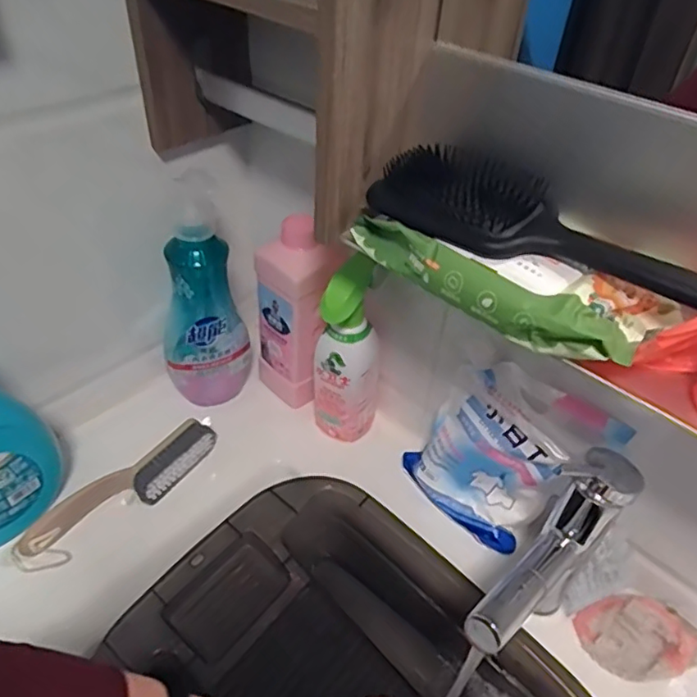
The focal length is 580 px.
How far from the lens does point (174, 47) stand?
1.768ft

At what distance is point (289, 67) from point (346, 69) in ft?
0.970

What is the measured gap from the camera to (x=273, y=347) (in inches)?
27.89

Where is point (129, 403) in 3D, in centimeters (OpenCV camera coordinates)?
(-27.5, 6.9, 72.6)

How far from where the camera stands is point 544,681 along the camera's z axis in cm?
53.0

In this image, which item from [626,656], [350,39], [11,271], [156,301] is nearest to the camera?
[350,39]

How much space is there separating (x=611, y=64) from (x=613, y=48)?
0.041 meters

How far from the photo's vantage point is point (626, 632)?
53.4 cm

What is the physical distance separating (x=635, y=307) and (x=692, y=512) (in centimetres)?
29.9

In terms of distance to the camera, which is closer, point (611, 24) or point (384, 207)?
point (384, 207)

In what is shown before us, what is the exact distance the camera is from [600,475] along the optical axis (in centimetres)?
43.6

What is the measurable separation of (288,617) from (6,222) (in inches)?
18.44

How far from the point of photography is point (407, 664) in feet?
2.026

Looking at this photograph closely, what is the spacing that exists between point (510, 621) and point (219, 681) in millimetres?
268

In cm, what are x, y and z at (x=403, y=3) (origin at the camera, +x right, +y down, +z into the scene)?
(3.8, -23.8, 40.0)

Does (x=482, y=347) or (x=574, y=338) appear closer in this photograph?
(x=574, y=338)

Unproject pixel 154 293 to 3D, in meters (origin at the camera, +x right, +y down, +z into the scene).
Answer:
(-0.231, -0.066, 0.689)

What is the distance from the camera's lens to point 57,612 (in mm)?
558

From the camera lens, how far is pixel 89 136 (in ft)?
1.792

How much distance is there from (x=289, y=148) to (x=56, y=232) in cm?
28.0

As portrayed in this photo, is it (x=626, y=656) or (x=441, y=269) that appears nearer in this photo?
(x=441, y=269)

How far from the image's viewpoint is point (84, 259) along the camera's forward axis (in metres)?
0.635

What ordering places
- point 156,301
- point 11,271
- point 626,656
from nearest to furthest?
point 626,656, point 11,271, point 156,301
